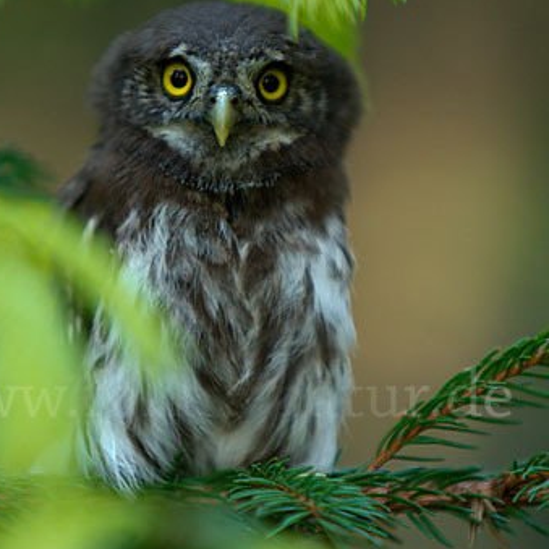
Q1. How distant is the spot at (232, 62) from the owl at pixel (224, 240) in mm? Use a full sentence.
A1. The distance of the owl at pixel (224, 240) from the spot at (232, 62) is about 47 millimeters.

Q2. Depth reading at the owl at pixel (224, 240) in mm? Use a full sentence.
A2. From where the picture was taken, the owl at pixel (224, 240) is about 415 millimeters away.

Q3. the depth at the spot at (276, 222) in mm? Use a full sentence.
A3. The spot at (276, 222) appears at a camera distance of 423 millimeters.

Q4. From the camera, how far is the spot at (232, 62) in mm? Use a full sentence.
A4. The distance between the lens and the spot at (232, 62) is 413 millimeters.

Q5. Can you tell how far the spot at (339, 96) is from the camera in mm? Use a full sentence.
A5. The distance between the camera and the spot at (339, 96) comes out to 442 millimeters.

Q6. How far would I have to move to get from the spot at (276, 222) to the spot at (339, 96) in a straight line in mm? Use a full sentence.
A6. The 3D distance between the spot at (276, 222) and the spot at (339, 96) comes to 46 millimeters.

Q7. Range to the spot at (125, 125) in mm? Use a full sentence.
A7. In this image, the depth of the spot at (125, 125) is roughly 439 millimeters.

